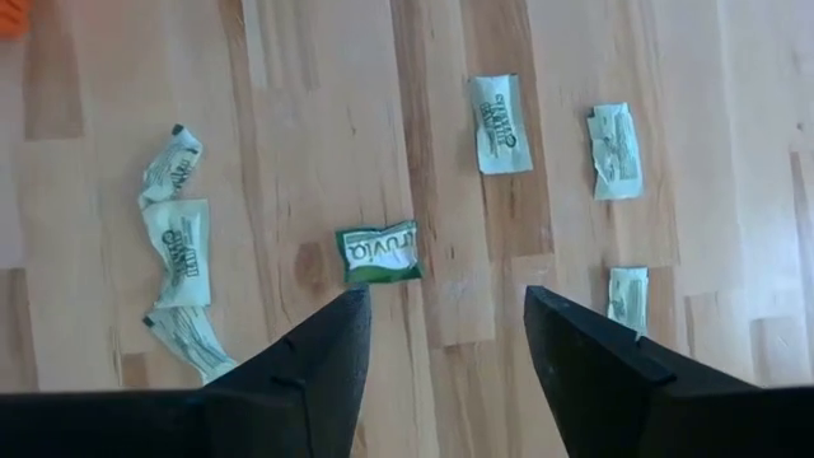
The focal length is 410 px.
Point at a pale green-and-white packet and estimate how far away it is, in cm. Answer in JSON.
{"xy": [614, 144], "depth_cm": 26.4}
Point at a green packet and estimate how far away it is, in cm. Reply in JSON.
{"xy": [377, 249], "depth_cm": 24.5}
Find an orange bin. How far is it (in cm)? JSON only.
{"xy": [9, 27], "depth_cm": 22.5}
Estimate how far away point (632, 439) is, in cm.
6.3
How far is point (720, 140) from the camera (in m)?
0.276
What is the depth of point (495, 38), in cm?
25.9
